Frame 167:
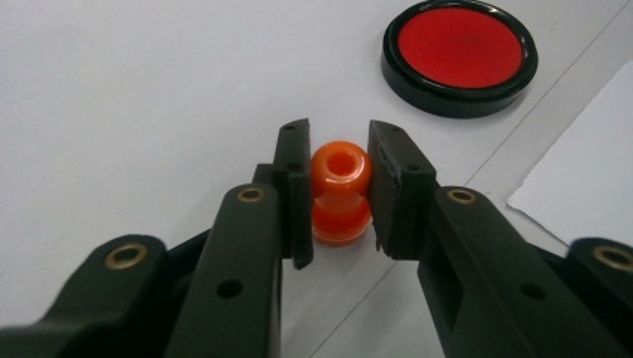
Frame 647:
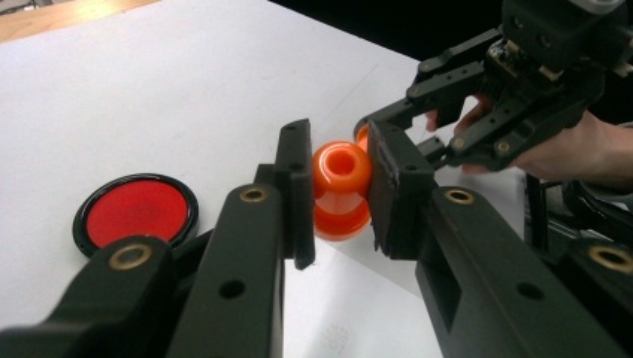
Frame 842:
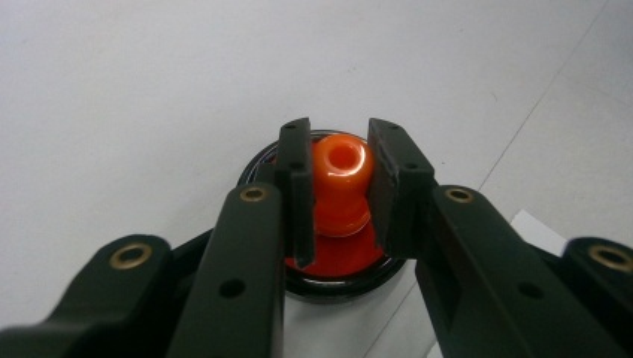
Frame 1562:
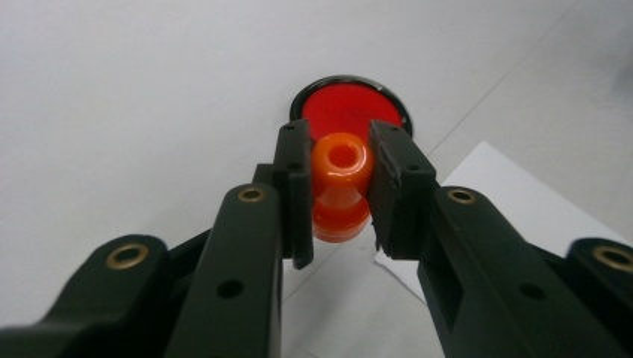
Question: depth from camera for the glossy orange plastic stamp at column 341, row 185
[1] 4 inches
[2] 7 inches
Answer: 1

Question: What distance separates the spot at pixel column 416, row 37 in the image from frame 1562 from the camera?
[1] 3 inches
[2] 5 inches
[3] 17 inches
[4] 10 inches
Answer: 4

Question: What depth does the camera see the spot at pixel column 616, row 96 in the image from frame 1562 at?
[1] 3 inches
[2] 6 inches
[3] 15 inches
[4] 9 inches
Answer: 4

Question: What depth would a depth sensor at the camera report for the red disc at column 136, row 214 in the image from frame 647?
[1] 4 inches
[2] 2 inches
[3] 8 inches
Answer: 3

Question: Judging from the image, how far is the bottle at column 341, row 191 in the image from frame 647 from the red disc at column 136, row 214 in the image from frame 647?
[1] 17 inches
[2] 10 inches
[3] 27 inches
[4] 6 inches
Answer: 4

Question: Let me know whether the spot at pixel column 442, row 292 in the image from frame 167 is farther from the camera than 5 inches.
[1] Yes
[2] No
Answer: 2

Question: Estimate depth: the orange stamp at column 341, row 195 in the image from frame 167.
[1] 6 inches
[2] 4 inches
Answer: 2

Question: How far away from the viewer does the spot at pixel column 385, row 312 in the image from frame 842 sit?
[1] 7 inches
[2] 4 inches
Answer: 2

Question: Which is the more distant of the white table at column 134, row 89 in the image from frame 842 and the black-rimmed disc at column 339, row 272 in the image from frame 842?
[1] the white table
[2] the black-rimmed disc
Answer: 1

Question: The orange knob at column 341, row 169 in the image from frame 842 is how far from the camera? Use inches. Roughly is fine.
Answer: 4 inches

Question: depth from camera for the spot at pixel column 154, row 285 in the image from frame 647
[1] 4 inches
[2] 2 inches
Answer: 2

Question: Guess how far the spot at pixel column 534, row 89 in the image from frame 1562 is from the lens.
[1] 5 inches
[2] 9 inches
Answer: 2

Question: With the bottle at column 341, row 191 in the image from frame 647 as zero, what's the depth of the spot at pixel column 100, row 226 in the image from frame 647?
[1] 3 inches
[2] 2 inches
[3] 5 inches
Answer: 1

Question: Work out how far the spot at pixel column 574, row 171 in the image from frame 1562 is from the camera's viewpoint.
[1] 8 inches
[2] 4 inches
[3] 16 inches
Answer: 1

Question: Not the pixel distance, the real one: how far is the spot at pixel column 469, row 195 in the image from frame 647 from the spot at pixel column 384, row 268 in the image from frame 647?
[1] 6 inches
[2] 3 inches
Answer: 1

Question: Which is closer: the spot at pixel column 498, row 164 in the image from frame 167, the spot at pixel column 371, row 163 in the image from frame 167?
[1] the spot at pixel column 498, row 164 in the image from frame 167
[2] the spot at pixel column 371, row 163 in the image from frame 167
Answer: 2

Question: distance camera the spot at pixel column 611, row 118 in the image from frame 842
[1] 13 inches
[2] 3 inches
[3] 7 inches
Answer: 3

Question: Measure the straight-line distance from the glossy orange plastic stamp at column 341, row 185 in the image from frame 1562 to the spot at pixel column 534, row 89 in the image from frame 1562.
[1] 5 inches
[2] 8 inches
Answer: 2

